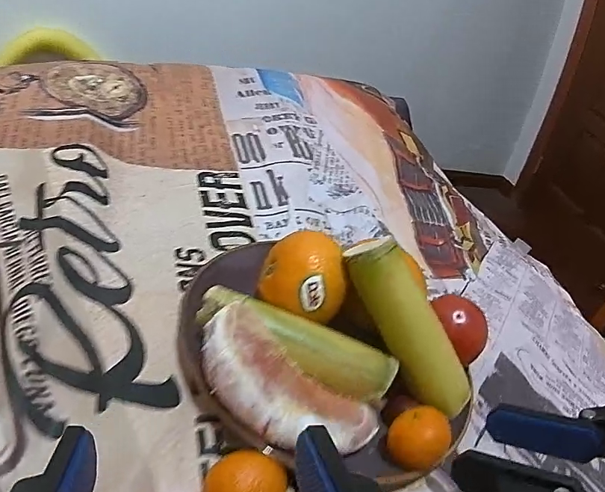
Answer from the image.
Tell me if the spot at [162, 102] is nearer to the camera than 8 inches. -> no
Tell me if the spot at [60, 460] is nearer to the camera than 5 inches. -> yes
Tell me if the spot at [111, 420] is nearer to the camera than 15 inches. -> yes
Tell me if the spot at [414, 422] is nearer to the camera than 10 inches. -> yes
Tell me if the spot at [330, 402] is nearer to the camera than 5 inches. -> no
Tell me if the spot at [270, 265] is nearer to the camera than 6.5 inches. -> no
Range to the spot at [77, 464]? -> 3.4 inches
